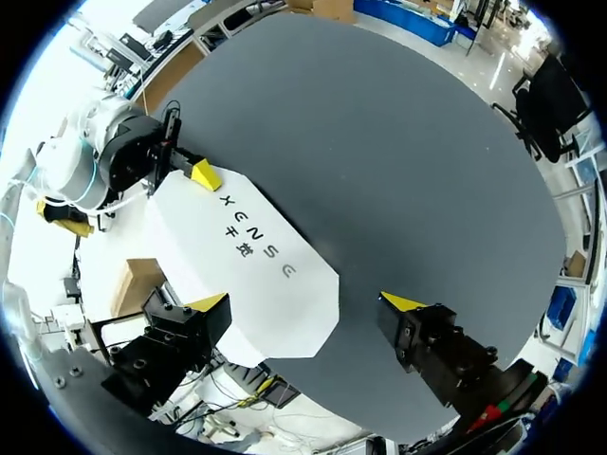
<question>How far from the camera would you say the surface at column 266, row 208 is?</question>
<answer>24.5 cm or so.</answer>
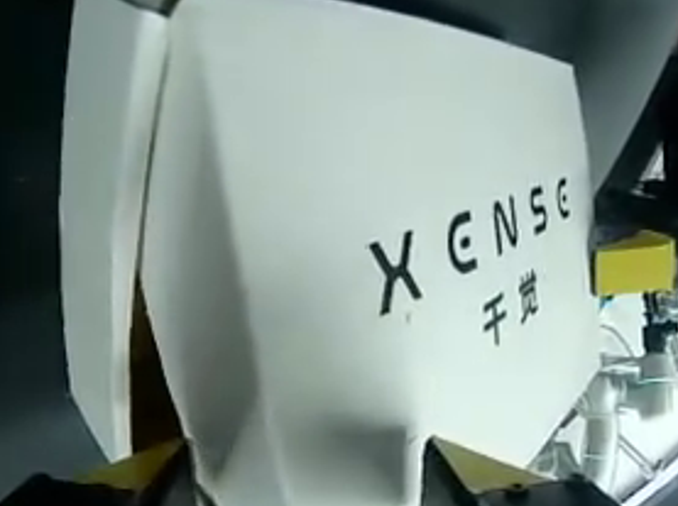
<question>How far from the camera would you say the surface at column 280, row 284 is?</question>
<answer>8.8 cm or so.</answer>
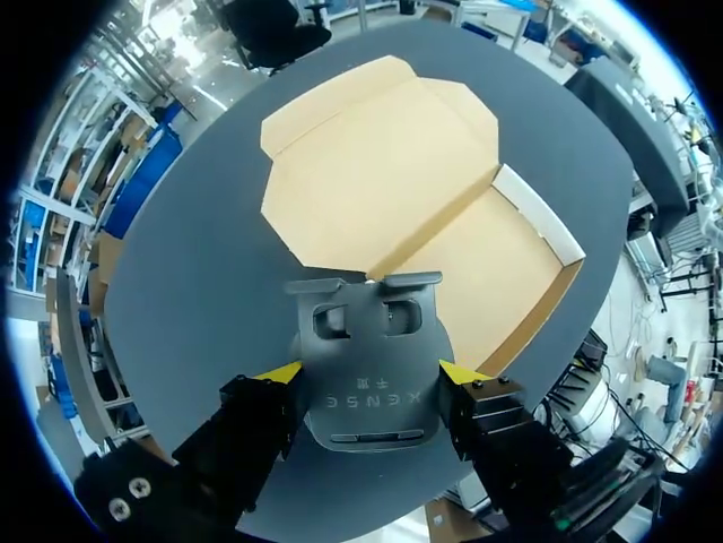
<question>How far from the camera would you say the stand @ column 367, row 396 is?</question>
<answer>9.5 cm or so.</answer>
